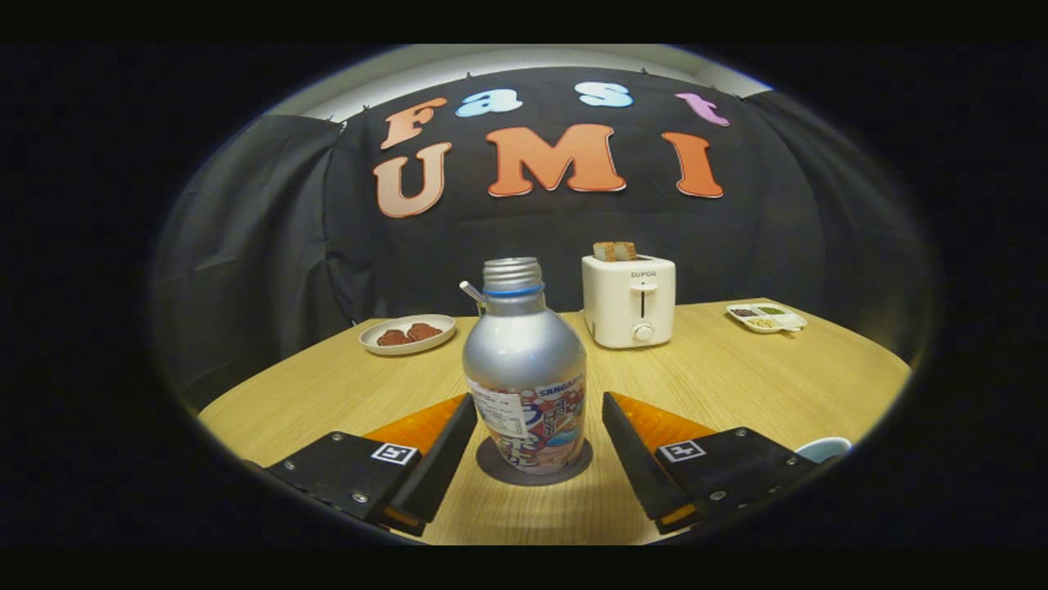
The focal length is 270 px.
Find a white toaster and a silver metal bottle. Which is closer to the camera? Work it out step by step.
White toaster: at (629, 299), depth ≈ 38.4 cm
Silver metal bottle: at (524, 360), depth ≈ 12.8 cm
Compare the depths: 12.8 < 38.4
Answer: silver metal bottle
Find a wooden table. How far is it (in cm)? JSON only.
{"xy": [737, 377], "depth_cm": 25.6}
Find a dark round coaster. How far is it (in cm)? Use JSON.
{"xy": [535, 478], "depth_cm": 16.2}
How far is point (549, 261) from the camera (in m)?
0.766
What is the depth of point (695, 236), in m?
0.640
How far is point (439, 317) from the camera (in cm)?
61.1
